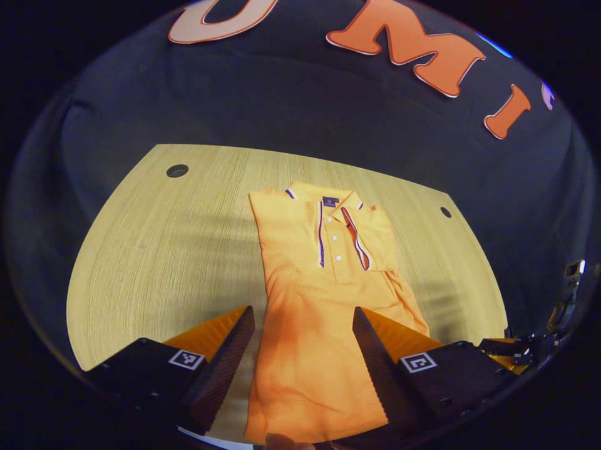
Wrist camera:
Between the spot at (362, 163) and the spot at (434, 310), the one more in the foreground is the spot at (434, 310).
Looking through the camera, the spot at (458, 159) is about 19.9 in away.
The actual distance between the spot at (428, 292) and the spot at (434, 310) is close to 1.9 in.
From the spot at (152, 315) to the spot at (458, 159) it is 36.6 in.
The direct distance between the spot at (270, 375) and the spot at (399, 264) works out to 13.2 in.
